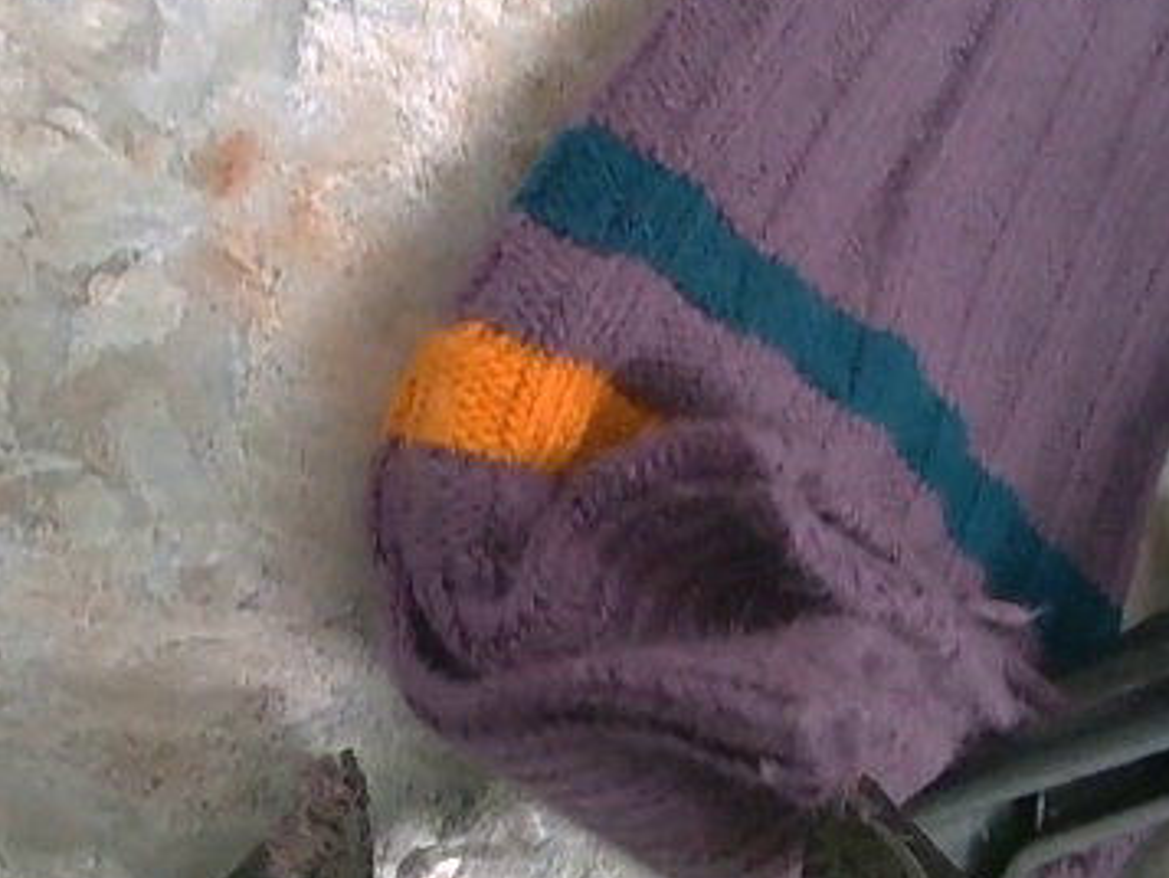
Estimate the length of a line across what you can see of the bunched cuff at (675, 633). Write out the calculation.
Physical span ~ 3.4 cm
Opposite edges: (554, 803), (793, 470)
Span in the image = sqrt((793 - 554)**2 + (803 - 470)**2) = 410 px
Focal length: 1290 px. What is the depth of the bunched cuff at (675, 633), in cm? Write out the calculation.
Distance = focal length * physical span / span in the image = 1290 * 3.4 / 410 = 10.7 cm
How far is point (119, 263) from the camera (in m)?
0.09
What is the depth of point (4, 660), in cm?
8.3
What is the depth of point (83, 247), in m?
0.09
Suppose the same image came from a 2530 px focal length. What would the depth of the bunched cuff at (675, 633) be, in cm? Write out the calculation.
Distance = focal length * physical span / span in the image = 2530 * 3.4 / 410 = 21.0 cm
